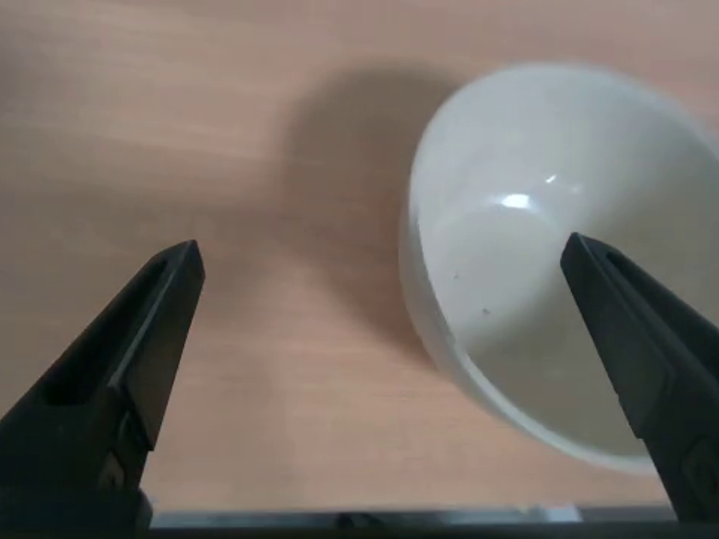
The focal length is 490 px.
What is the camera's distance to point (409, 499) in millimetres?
162

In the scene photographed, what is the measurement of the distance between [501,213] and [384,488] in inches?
4.78

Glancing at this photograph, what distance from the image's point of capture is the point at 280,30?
232 millimetres

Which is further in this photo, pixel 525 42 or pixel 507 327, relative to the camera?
pixel 525 42

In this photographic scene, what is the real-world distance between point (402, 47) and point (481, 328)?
5.88 inches

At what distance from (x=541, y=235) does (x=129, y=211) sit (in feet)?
0.54

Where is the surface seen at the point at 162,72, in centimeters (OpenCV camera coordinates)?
(-8.2, -8.2, 20.3)

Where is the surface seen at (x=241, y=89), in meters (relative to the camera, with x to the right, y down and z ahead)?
(-0.051, -0.078, 0.210)

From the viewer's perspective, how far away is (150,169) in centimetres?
18.2

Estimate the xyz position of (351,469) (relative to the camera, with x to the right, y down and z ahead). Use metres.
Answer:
(-0.003, 0.066, 0.159)

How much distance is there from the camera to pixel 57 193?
0.552 ft

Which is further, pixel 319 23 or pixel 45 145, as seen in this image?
pixel 319 23

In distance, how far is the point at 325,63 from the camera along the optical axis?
23.0 cm

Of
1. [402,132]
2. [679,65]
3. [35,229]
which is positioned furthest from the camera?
[679,65]

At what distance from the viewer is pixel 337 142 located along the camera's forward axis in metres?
0.21

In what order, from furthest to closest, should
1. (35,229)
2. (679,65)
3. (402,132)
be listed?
1. (679,65)
2. (402,132)
3. (35,229)

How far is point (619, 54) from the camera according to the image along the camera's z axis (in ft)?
0.97

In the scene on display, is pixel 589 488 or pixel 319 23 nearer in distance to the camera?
pixel 589 488

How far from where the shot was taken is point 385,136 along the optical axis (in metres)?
0.22

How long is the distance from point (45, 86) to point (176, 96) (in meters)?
0.05

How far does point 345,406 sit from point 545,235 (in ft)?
0.38

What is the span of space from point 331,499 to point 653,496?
122 mm

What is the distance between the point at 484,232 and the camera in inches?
8.12
